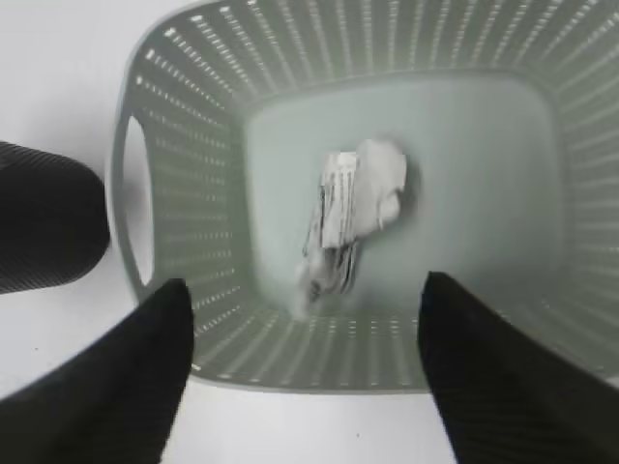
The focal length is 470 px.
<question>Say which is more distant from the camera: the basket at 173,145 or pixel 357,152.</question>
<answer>pixel 357,152</answer>
